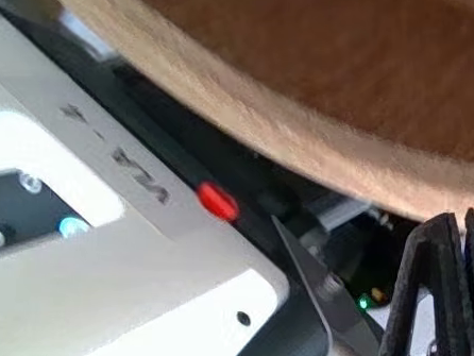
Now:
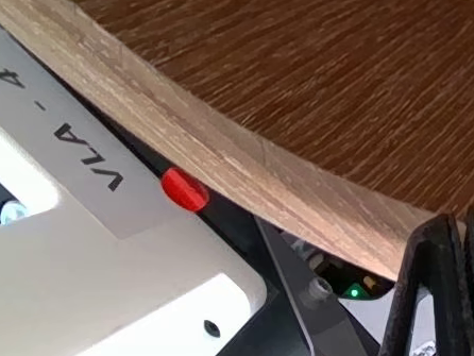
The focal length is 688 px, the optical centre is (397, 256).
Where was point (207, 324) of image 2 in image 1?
[240, 315]
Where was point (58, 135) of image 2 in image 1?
[115, 158]
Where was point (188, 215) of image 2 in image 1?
[222, 223]
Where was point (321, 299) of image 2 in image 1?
[335, 292]
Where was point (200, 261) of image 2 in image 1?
[233, 259]
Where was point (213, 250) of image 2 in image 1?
[243, 250]
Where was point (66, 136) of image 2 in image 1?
[121, 159]
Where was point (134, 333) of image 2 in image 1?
[184, 310]
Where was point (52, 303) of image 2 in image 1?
[123, 282]
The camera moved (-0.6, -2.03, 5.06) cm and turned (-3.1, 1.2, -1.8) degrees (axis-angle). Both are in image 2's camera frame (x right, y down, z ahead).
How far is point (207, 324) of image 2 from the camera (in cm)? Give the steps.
In image 1: (240, 315)
Lens distortion: small
Without the rotation = (240, 315) rotated by (3.1, -1.2, 1.8) degrees = (224, 273)
Disparity in y = 273 - 324 = -51 px
Pixels from centre = 273 - 256 = 17 px
Depth = (focal length · move down - pixels from centre · move ahead) / disparity = (688 · (-2.03) - 17 · 5.06) / (-51) = (-1396.64 - 86.02) / (-51) = -1482.66 / (-51) = 29.1 cm
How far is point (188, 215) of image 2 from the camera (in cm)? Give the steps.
In image 1: (222, 223)
Lens distortion: small
Without the rotation = (222, 223) rotated by (3.1, -1.2, 1.8) degrees = (208, 179)
Disparity in y = 179 - 215 = -36 px
Pixels from centre = 179 - 256 = -77 px
Depth = (focal length · move down - pixels from centre · move ahead) / disparity = (688 · (-2.03) - (-77) · 5.06) / (-36) = (-1396.64 - (-389.62)) / (-36) = -1007.02 / (-36) = 28.0 cm
